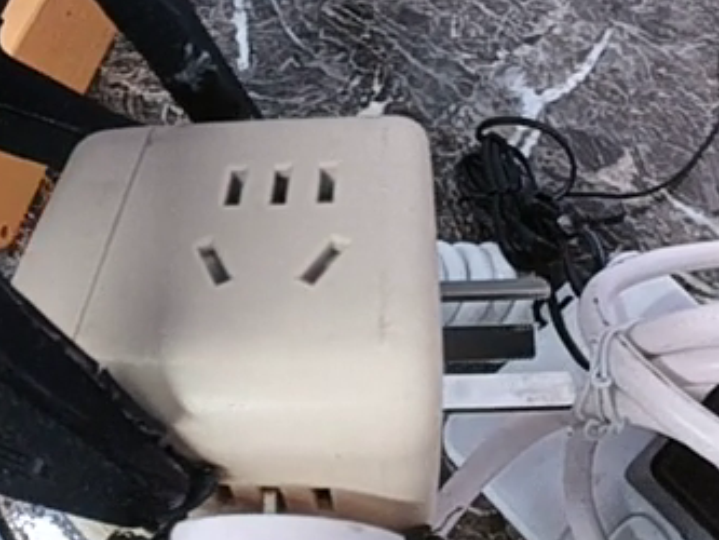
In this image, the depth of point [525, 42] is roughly 26 cm.
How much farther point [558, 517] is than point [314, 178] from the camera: 10 cm.
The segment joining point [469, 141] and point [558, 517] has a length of 13 cm.
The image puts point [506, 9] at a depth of 27 cm.
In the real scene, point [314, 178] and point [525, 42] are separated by 19 cm, point to point.
